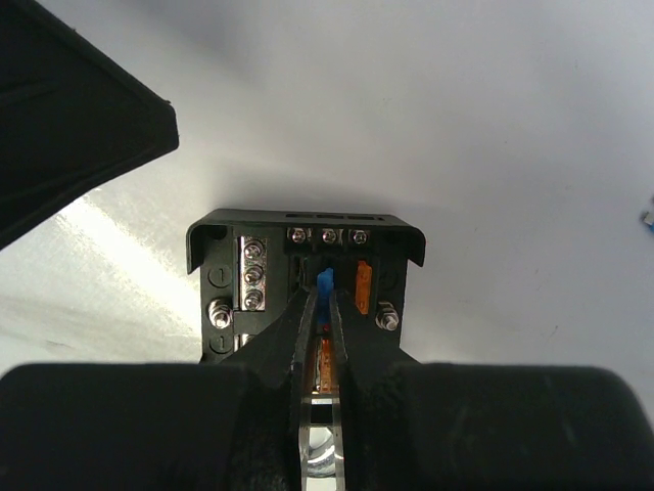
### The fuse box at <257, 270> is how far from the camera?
Roughly 15.1cm.

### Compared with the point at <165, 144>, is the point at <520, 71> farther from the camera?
Yes.

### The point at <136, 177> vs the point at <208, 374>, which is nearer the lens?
The point at <208, 374>.

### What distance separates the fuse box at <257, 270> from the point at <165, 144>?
Roughly 5.9cm.

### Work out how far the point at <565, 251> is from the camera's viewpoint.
Roughly 19.0cm.

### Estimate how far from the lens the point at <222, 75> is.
Roughly 15.9cm.

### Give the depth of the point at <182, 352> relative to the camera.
Roughly 18.4cm.

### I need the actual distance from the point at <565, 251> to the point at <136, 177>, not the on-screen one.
Roughly 19.7cm.

